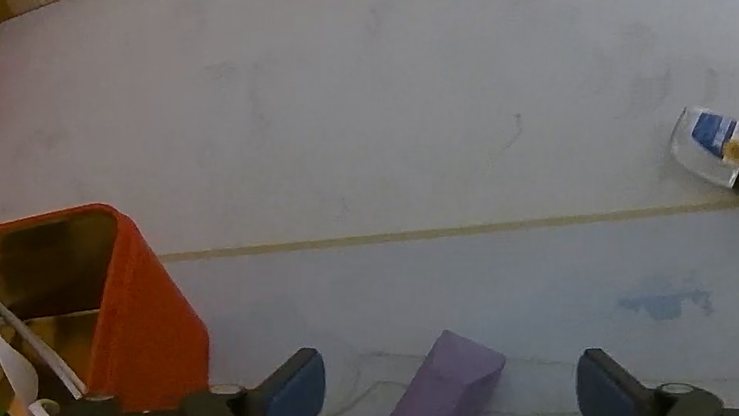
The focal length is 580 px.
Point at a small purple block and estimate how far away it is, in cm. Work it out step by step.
Location: (438, 412)
Edge pixels: (414, 377), (480, 411)
Size in the image = sqrt((480 - 414)^2 + (411 - 377)^2) = 74 px
Actual size ≈ 2.2 cm
Distance = focal length * actual size / size in the image = 580 * 2.2 / 74 = 17.2 cm
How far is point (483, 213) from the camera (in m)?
0.221
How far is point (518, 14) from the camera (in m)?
0.316
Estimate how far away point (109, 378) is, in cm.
11.7
